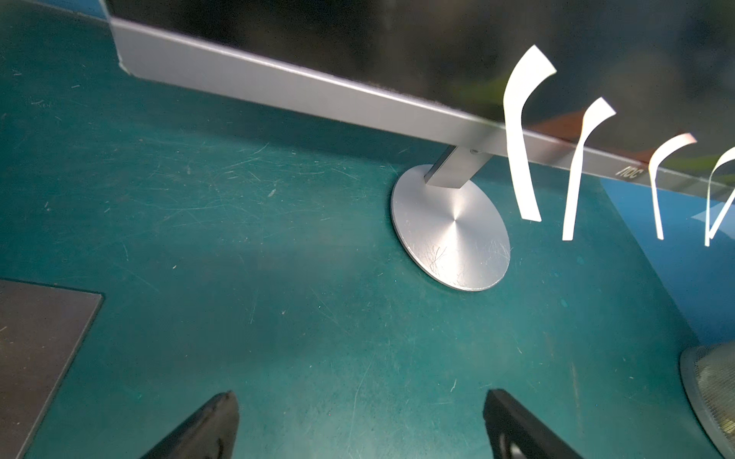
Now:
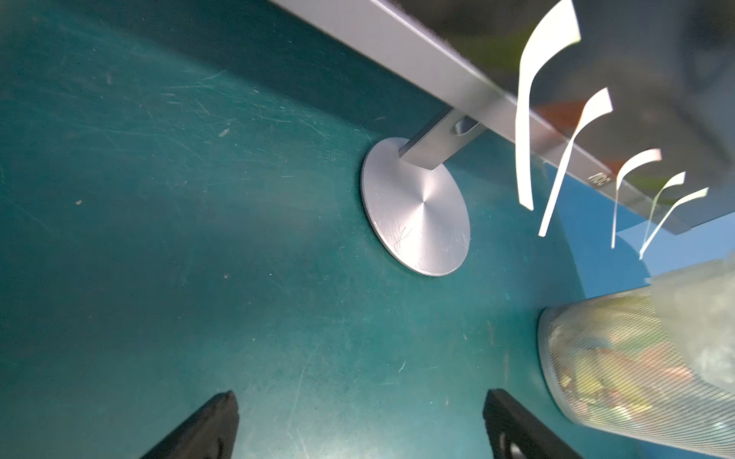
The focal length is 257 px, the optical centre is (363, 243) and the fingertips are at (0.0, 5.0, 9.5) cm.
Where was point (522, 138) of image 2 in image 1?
[518, 157]
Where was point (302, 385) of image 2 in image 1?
[357, 407]
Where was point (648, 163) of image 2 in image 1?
[682, 148]
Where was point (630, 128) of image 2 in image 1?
[645, 122]
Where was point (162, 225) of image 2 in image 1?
[232, 276]
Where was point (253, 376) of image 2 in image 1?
[313, 399]
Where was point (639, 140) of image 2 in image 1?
[660, 130]
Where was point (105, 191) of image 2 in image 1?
[191, 256]
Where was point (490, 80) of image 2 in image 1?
[482, 118]
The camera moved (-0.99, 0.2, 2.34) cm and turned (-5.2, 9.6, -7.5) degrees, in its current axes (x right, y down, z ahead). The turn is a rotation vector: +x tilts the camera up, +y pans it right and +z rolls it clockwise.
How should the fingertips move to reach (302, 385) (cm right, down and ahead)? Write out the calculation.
Match in image 1: (357, 407)
Lens distortion: small, but non-square pixels can throw off triangulation
Estimated depth ~ 22.0 cm
Right of the camera ~ -5.2 cm
Down from the camera ~ 11.3 cm
From the fingertips = (right, down, depth) - fingertips = (-5.2, 11.3, 22.0) - (0.0, 5.0, 9.5) = (-5.2, 6.3, 12.5) cm
Would the fingertips close on that exact spot? no
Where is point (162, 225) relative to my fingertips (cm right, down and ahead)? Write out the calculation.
Match in image 1: (232, 276)
Lens distortion: small
With the camera's turn undone = (232, 276) rotated by (5.2, -9.6, 7.5) degrees = (171, 233)
Parallax in x = 171 - 162 = 9 px, too small to triangulate
Estimated depth ~ 19.9 cm
Right of the camera = (x - centre x) * depth / focal length = (162 - 363) * 19.9 / 257 = -15.6 cm
Down from the camera = (y - centre y) * depth / focal length = (225 - 243) * 19.9 / 257 = -1.4 cm
From the fingertips = (right, down, depth) - fingertips = (-15.6, -1.4, 19.9) - (0.0, 5.0, 9.5) = (-15.6, -6.4, 10.4) cm
Would the fingertips close on that exact spot? no
